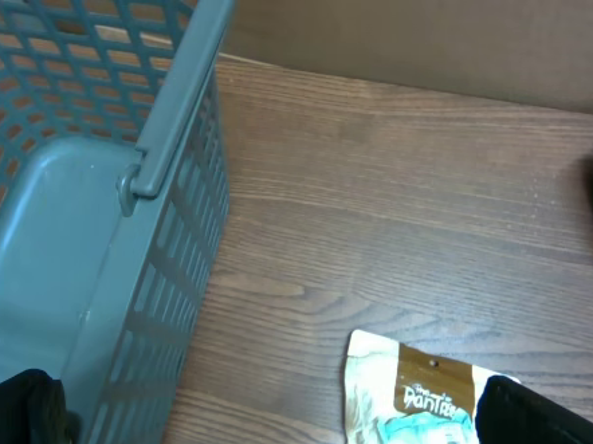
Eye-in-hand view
Left or right of the claw is the packet at (415, 389)?
Right

How far must I push the gripper forward so the fingertips line up with the packet at (415, 389)?
~8.1 inches

